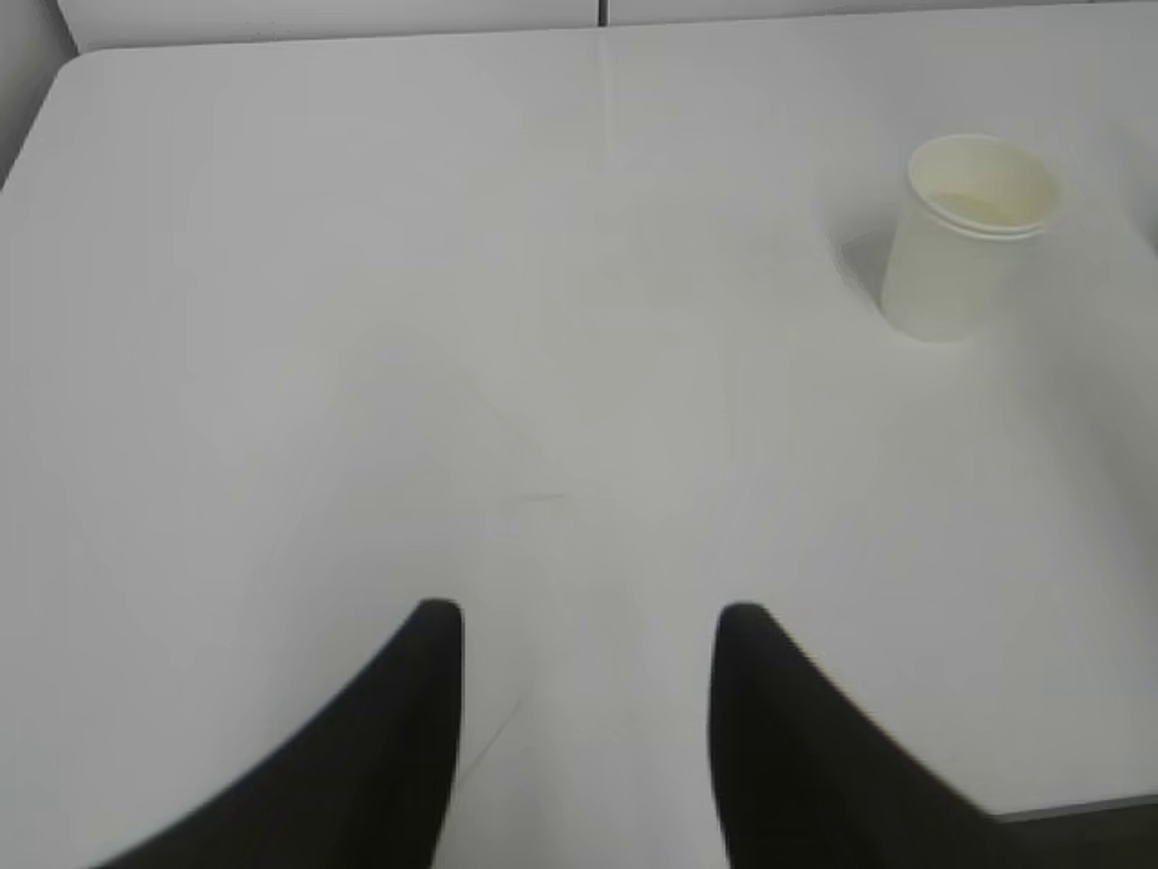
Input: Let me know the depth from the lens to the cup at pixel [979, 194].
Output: 46.5 centimeters
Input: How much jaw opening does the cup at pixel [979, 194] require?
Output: 6.2 centimeters
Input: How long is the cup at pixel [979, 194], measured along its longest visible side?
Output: 10.4 centimeters
